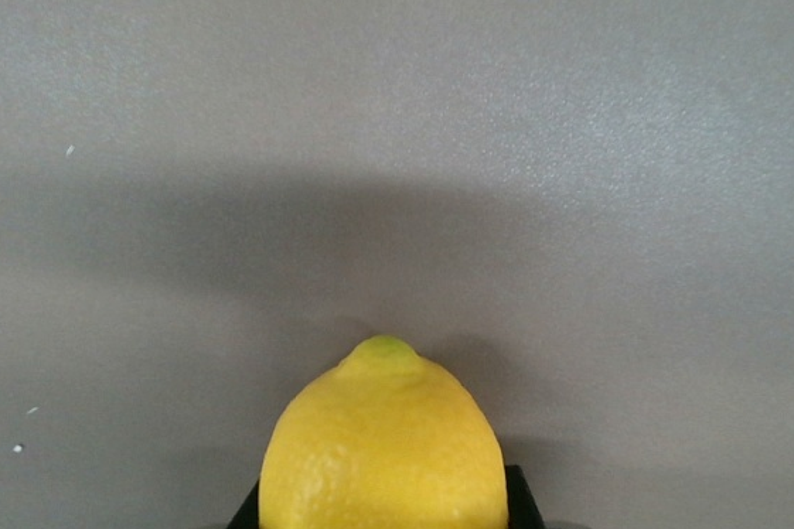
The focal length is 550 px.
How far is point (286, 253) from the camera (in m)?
0.159
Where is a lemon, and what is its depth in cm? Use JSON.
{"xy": [384, 504], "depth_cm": 10.8}
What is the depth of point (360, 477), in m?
0.110
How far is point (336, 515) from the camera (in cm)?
10.8
